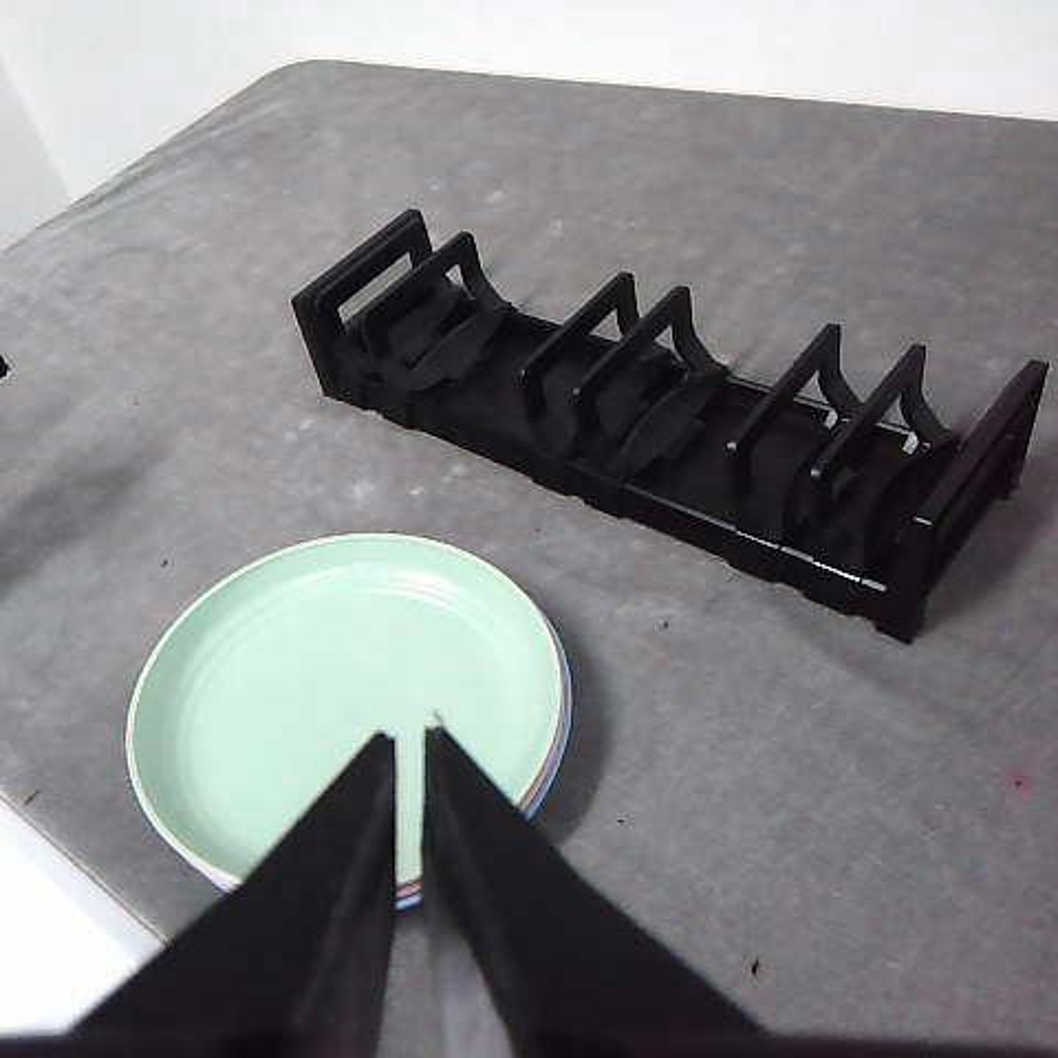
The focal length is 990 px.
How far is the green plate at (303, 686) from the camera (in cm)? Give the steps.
Physical size: about 21.1 cm
Edge pixels: (134, 693), (570, 738)
Size in pixels = sqrt((570 - 134)^2 + (738 - 693)^2) = 438 px
Depth = focal length * physical size / size in pixels = 990 * 21.1 / 438 = 47.7 cm
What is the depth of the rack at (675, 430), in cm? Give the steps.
Physical size: about 40.6 cm
Edge pixels: (304, 342), (992, 506)
Size in pixels = sqrt((992 - 304)^2 + (506 - 342)^2) = 707 px
Depth = focal length * physical size / size in pixels = 990 * 40.6 / 707 = 56.9 cm
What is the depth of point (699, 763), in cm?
43.6
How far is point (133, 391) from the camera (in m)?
0.748
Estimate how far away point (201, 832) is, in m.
0.446
